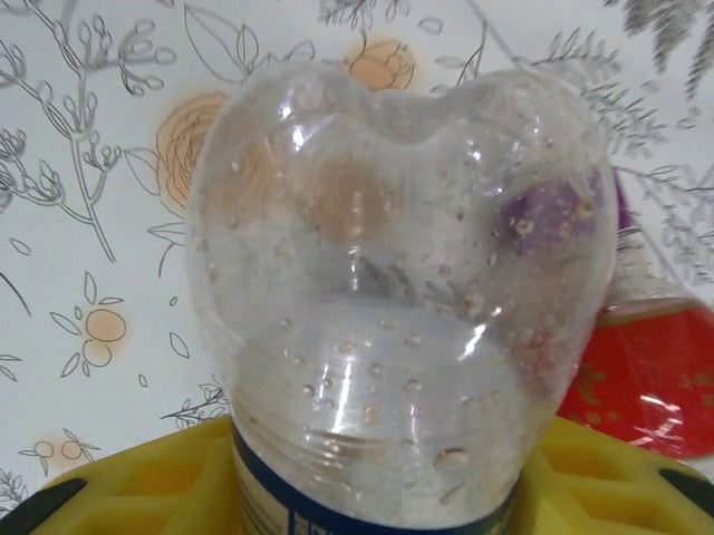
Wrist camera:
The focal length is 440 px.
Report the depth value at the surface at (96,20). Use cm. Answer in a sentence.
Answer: It's roughly 12.7 cm from the lens.
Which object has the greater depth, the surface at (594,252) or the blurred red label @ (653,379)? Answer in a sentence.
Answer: The surface at (594,252) sits farther back.
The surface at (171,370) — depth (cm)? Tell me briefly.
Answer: Around 14.4 cm.
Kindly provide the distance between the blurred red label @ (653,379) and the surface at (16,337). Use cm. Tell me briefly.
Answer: Just about 18.4 cm.
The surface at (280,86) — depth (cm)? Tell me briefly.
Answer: 13.0 cm, roughly.
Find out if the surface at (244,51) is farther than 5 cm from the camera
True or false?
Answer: True.
